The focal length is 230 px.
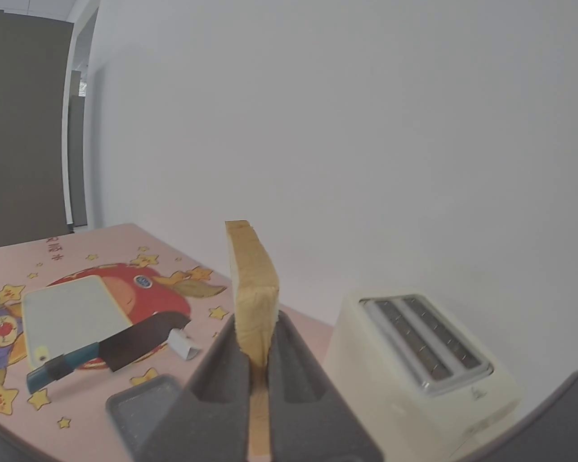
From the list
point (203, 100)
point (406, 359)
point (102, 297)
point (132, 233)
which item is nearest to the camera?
point (406, 359)

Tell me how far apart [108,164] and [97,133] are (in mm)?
268

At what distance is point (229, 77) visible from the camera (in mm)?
449

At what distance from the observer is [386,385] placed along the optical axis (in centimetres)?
18.8

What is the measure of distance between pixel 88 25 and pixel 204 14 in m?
2.430

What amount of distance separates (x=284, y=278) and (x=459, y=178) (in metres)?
0.368

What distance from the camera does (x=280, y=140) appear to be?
430 mm

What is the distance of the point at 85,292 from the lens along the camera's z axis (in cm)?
40.6

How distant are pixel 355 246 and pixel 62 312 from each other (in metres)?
0.582

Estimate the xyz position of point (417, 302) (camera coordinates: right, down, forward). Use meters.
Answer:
(0.170, 0.098, 0.292)

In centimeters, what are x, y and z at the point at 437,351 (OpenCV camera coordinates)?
(15.0, 12.4, 20.8)

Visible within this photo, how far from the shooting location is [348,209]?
1.305 ft

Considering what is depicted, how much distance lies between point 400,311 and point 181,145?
24.71 inches

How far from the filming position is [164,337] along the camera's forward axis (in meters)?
0.352

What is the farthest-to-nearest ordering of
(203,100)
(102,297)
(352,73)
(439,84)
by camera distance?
(203,100) > (102,297) > (352,73) > (439,84)

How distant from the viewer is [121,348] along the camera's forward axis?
0.927ft

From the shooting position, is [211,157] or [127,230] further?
[127,230]

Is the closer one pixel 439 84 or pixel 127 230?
pixel 439 84

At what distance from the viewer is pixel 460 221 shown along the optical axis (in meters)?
0.314

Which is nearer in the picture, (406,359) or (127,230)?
(406,359)

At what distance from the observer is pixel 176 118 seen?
1.874 ft

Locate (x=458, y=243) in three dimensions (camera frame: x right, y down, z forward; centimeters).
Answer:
(25.8, 2.7, 32.1)

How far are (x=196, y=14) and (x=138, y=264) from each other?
74.0 centimetres
